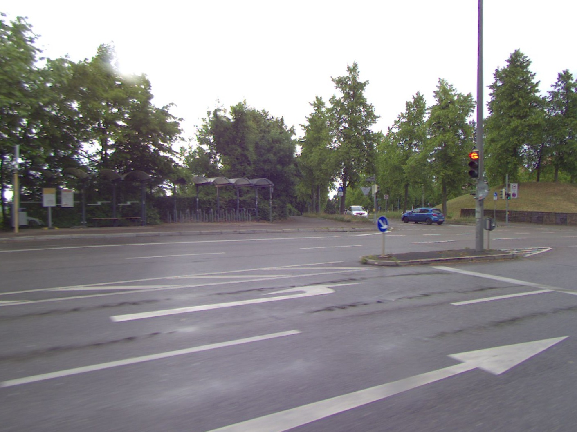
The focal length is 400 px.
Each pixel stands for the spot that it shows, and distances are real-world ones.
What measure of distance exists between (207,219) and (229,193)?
12.2 ft

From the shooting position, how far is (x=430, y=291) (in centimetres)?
726

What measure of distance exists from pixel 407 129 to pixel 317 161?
16.3 metres

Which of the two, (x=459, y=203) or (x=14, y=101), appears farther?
(x=459, y=203)

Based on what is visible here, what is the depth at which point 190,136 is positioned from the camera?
29.8 metres

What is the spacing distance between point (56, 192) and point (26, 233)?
21.2 ft

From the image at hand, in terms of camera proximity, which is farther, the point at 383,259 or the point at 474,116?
the point at 474,116

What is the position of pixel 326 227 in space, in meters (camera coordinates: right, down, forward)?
(2.16, 0.64, 23.47)

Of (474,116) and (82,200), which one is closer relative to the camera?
(474,116)

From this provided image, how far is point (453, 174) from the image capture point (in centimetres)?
4050

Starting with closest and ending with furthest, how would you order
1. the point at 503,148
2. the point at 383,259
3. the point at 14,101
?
the point at 383,259 → the point at 14,101 → the point at 503,148

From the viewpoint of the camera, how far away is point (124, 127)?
1933 centimetres

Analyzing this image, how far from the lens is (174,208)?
23.7 metres

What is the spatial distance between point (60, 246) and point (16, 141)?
7820mm

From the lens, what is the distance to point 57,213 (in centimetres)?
1924

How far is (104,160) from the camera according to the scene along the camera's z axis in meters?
20.7

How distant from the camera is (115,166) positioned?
69.2ft

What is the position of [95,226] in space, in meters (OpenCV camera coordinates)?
(-8.94, 0.48, 17.91)

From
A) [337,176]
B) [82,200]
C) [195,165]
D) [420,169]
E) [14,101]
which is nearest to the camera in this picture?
[14,101]

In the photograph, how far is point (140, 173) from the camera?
22.0 m

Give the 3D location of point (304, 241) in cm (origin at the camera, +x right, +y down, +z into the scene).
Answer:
(56, 92, 1528)

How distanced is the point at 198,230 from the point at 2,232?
311 inches

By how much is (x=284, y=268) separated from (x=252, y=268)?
691 mm
